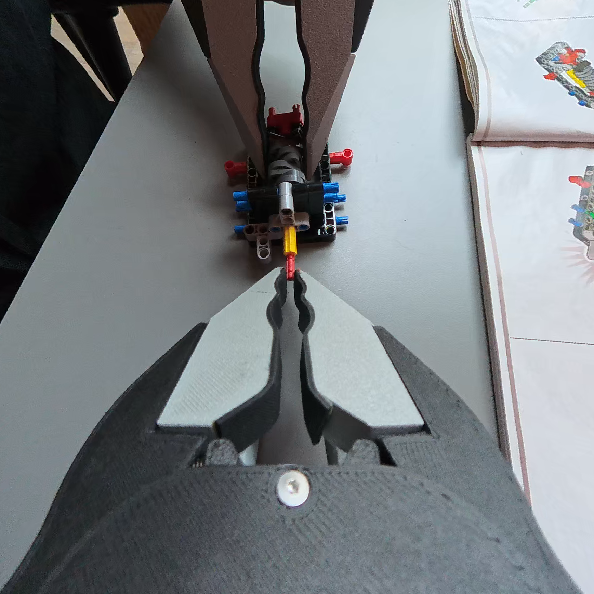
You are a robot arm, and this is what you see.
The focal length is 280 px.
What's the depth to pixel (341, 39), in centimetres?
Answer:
13.0
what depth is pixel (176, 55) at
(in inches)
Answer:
9.7
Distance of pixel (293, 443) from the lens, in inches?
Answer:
5.5
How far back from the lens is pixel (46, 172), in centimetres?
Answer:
20.6
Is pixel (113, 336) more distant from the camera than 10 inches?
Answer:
Nope
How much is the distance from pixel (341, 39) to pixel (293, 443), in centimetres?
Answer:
19.6
